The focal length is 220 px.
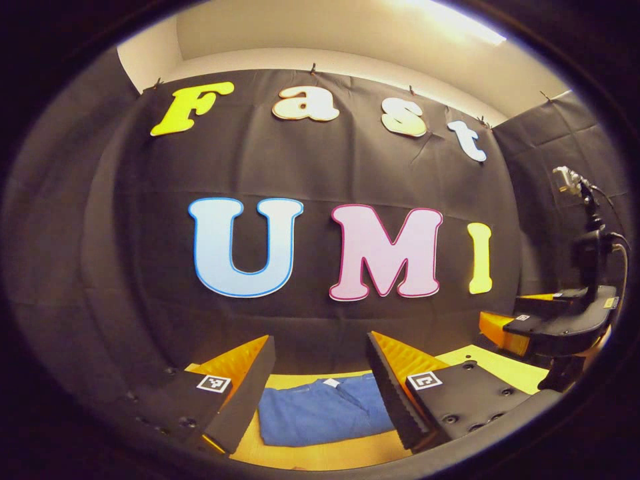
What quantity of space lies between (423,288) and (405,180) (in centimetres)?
38.4

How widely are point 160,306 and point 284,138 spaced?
2.307 ft

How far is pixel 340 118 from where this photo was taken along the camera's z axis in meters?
0.614

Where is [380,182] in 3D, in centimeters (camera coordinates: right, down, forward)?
(18.4, -20.0, 61.0)

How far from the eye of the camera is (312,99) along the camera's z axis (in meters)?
0.603

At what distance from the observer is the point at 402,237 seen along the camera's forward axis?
0.587 metres

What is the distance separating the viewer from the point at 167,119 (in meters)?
0.524

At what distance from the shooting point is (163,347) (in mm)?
459

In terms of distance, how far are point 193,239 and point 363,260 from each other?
1.585 feet

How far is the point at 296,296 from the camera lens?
1.834 ft

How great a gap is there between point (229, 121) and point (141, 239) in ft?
1.716

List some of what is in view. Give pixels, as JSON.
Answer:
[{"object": "wooden table", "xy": [491, 365]}, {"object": "blue garment", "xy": [321, 417]}, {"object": "cable", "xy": [629, 251]}]

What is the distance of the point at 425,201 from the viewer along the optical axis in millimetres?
614

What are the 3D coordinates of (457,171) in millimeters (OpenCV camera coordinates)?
(508, -293, 630)

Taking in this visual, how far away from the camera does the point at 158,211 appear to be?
50.8 centimetres
